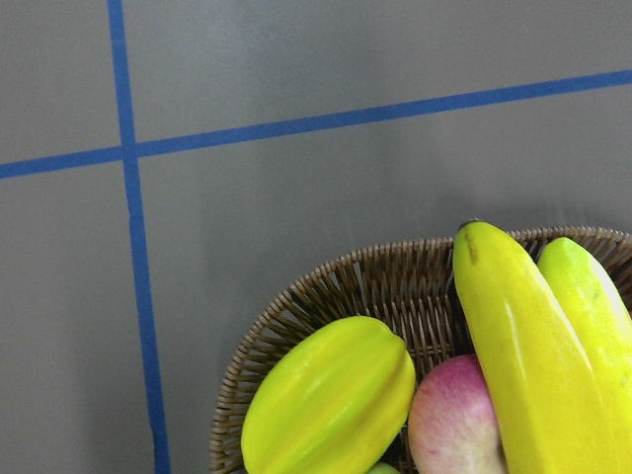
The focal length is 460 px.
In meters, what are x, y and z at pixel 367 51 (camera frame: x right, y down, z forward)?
(0.036, -0.128, 0.317)

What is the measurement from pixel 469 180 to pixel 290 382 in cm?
18.0

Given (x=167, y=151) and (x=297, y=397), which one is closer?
(x=297, y=397)

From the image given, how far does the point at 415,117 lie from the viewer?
0.31 meters

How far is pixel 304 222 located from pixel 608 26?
10.11 inches

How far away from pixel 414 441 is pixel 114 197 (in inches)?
9.44

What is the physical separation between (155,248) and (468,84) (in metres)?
0.24

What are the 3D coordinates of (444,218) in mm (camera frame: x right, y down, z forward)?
(86, -11, 307)

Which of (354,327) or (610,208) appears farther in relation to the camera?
(610,208)

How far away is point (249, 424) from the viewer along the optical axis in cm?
23.2

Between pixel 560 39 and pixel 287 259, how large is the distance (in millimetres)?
245

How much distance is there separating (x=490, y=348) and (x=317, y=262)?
12.7 centimetres

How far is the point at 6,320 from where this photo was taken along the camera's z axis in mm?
298

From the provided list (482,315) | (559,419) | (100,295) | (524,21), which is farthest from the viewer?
(524,21)

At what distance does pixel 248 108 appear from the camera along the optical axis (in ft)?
1.03

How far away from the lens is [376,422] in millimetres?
236

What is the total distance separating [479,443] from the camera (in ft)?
0.70

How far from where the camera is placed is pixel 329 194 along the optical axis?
0.31m

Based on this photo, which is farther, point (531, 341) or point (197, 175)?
point (197, 175)

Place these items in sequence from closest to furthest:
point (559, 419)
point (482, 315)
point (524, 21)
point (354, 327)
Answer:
1. point (559, 419)
2. point (482, 315)
3. point (354, 327)
4. point (524, 21)

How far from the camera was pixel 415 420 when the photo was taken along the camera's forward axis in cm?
23.6

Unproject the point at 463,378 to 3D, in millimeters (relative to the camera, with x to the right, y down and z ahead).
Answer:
(74, 72, 227)

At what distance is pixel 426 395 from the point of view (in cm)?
23.6
